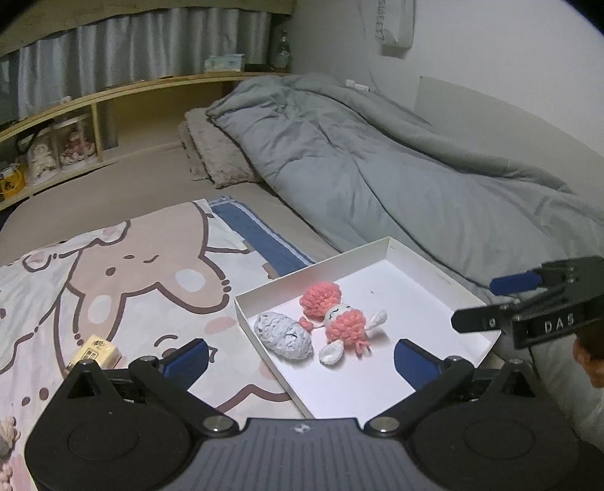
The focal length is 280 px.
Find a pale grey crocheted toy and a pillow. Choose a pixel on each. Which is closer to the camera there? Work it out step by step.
Pale grey crocheted toy: at (283, 334), depth ~ 34.0 cm
Pillow: at (215, 151), depth ~ 78.2 cm
Comparison: 34.0 < 78.2
Closer to the camera: pale grey crocheted toy
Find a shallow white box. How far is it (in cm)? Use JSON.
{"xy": [415, 302], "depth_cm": 45.0}
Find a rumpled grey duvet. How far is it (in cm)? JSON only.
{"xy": [378, 159], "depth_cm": 60.7}
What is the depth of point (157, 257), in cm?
48.8
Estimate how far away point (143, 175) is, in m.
0.796
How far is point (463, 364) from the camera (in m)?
0.085
